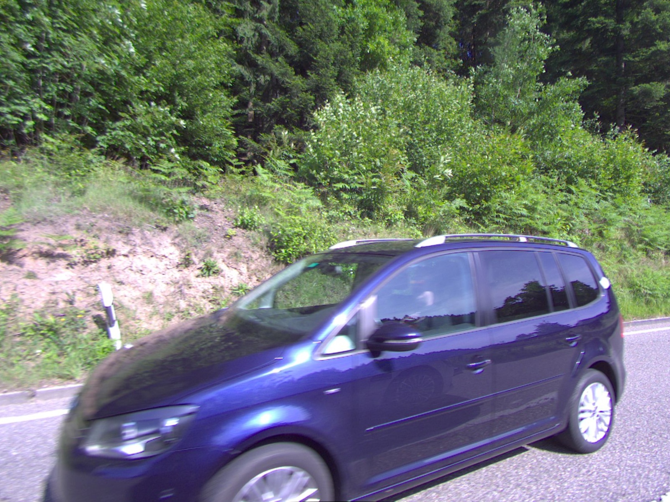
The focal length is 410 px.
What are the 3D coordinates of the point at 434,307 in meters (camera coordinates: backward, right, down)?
(-4.41, 1.07, 0.58)

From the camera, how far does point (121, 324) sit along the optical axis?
17.1 ft

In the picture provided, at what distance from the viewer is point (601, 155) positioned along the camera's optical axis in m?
14.4

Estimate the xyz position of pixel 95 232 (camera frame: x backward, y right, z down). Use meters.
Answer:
(-6.22, -3.55, -0.26)

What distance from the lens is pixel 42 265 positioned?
222 inches

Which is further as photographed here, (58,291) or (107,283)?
(107,283)

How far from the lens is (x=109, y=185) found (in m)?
6.96

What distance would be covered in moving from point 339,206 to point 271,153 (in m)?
2.34

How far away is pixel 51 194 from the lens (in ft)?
21.7

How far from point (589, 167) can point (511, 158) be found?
5472 mm

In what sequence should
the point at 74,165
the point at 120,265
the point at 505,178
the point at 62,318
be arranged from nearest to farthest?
the point at 62,318 < the point at 120,265 < the point at 74,165 < the point at 505,178

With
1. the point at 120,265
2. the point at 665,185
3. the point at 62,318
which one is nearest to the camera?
the point at 62,318

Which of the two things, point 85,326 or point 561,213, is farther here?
point 561,213

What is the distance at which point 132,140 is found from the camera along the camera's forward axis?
9320mm

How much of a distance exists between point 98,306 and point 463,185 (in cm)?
879

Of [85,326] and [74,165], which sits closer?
[85,326]

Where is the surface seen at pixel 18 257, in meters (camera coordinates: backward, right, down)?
(-5.59, -4.21, 0.08)

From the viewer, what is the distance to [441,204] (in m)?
10.9

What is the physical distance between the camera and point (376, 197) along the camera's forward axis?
356 inches

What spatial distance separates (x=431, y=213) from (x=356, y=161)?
2.27 metres

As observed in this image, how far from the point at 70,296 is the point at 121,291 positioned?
59cm

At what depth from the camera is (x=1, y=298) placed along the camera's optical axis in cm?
500

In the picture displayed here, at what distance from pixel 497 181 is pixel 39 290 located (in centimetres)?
994
